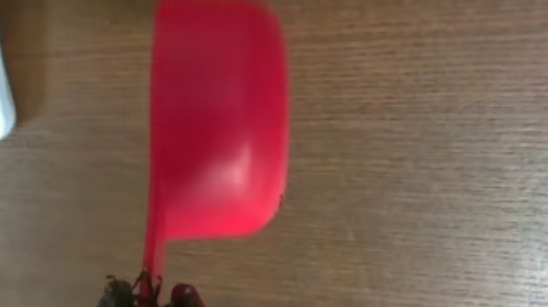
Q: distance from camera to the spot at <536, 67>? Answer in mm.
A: 203 millimetres.
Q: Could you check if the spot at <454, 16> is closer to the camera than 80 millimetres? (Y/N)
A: N.
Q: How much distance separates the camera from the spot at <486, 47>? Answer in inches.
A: 8.0 inches.
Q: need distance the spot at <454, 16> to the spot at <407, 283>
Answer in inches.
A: 4.0 inches.
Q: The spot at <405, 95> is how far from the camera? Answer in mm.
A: 211 millimetres.
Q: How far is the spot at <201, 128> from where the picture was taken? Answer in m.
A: 0.109 metres.
